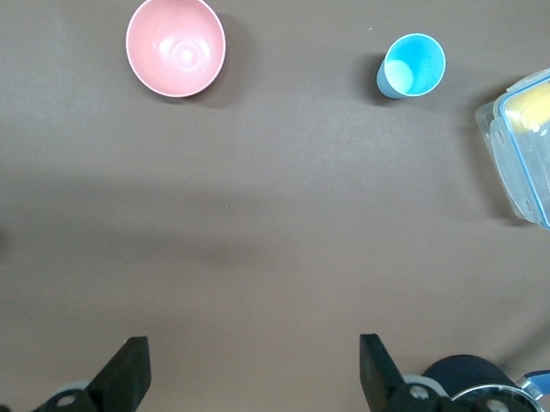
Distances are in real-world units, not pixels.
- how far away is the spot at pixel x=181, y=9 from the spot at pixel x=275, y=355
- In the real scene, the spot at pixel x=275, y=355 and the spot at pixel x=181, y=9 are separated by 53.6cm, point to point.
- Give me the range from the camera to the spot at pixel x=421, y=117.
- In camera coordinates, the spot at pixel x=421, y=117 has a depth of 52.4cm.
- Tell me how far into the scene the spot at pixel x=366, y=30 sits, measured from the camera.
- The range from the camera to the spot at pixel x=366, y=30 is 50.9cm.
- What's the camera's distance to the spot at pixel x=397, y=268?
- Seen from the camera, the spot at pixel x=397, y=268 lies at a depth of 55.8cm.
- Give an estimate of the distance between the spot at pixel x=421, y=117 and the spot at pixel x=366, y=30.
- distance from the spot at pixel x=421, y=117 to the spot at pixel x=366, y=30 is roughly 14.8cm
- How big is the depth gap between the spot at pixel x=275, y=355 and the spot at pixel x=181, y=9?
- The difference in camera distance, the spot at pixel x=275, y=355 minus the spot at pixel x=181, y=9, is 9.9cm.
